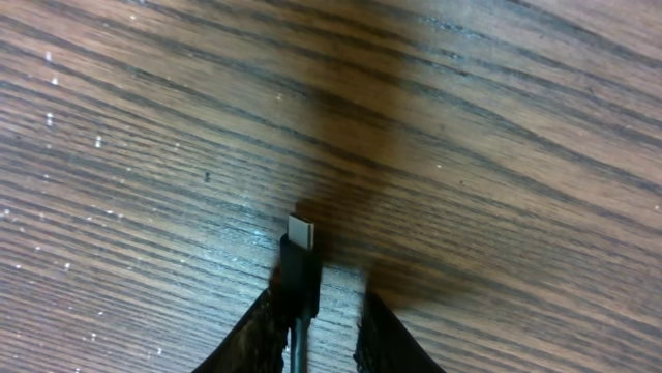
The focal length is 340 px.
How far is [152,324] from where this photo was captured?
10.5cm

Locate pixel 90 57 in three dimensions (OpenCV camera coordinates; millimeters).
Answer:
(-56, -30, 78)

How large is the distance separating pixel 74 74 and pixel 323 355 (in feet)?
0.34

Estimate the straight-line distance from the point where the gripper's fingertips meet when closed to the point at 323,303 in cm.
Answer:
0.3

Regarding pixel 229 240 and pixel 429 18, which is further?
pixel 229 240

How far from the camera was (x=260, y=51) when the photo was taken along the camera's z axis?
7.6cm

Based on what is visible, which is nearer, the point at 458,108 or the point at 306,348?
the point at 458,108

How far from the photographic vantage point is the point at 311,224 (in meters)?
0.09

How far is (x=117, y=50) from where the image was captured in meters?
0.08

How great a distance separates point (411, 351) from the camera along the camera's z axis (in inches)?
2.40

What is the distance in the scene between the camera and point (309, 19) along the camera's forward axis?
0.07m

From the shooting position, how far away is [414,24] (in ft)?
0.23

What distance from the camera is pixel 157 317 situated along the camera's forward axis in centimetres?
10.4

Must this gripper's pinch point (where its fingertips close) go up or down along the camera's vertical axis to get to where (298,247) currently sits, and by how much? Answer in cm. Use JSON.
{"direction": "up", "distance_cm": 1.8}

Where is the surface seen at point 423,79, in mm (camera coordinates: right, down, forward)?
(21, -24, 75)

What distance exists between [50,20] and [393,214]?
0.305 ft

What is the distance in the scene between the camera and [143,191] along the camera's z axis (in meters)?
0.09

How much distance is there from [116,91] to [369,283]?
0.08m

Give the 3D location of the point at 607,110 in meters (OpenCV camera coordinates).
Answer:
(0.063, -0.017, 0.075)

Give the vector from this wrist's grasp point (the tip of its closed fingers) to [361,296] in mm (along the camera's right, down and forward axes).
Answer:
(10, -3, 2)

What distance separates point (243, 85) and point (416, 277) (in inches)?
2.65

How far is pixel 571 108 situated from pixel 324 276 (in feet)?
0.24

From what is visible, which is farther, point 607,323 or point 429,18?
point 607,323

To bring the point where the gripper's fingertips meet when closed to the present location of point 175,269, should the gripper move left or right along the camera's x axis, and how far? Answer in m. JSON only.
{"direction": "left", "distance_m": 0.044}

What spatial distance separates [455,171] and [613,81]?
0.124ft
